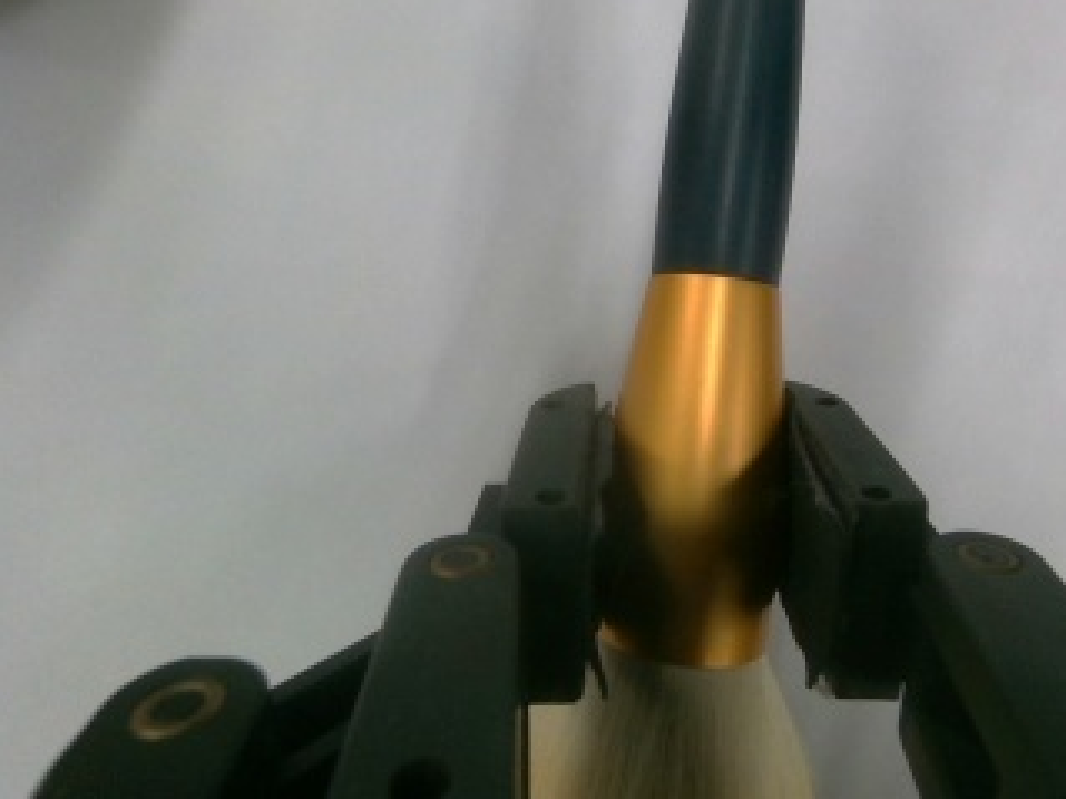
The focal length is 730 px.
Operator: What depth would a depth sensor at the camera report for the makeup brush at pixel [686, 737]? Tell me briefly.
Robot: Around 7.9 cm.
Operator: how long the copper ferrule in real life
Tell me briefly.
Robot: 4.4 cm.
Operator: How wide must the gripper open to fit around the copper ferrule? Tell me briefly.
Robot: Around 1.8 cm, I'd say.
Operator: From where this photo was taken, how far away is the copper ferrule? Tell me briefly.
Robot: It's roughly 8.2 cm from the lens.
